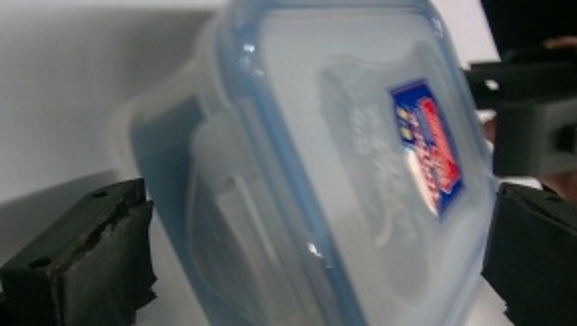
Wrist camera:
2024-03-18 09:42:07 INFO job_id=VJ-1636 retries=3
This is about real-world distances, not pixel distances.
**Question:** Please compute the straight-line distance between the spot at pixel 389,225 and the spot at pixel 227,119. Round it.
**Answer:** 2 inches

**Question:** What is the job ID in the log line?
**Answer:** VJ-1636

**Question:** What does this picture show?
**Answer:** A clear plastic food container with a blue-edged lid sits between the dark jaws of a gripper on a pale surface.

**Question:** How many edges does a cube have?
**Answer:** Twelve edges

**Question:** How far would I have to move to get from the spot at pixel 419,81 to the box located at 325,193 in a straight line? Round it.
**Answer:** 3 inches

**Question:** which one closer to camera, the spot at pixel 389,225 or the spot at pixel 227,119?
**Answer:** the spot at pixel 227,119

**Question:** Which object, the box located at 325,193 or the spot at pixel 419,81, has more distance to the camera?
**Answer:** the spot at pixel 419,81

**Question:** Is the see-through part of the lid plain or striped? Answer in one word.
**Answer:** Plain

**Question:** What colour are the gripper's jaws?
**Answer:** The jaws are black.

